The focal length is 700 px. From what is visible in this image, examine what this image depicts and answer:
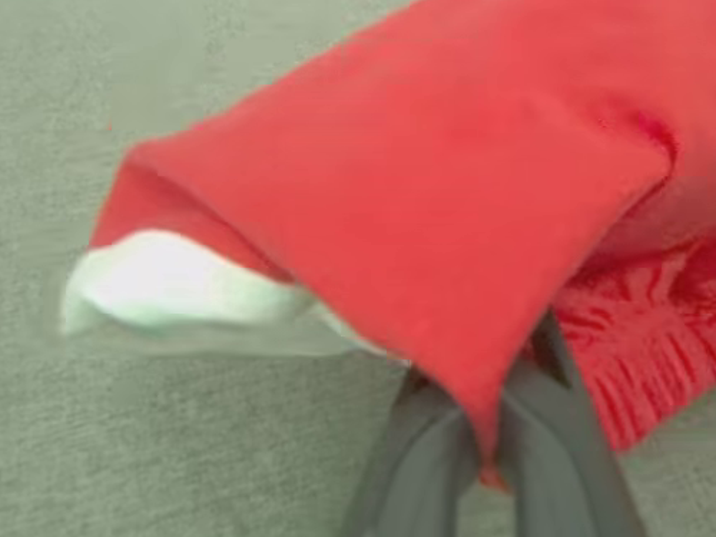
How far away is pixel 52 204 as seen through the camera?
206 millimetres

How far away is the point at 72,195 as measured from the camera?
0.208 m

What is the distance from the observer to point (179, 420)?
16.0 cm

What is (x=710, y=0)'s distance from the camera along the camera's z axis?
12.3 cm

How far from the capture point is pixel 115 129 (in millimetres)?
228

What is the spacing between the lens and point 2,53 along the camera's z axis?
0.271 m

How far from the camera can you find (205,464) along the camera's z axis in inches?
6.05

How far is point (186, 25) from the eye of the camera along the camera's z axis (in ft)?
0.919

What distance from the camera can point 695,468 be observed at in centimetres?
14.7
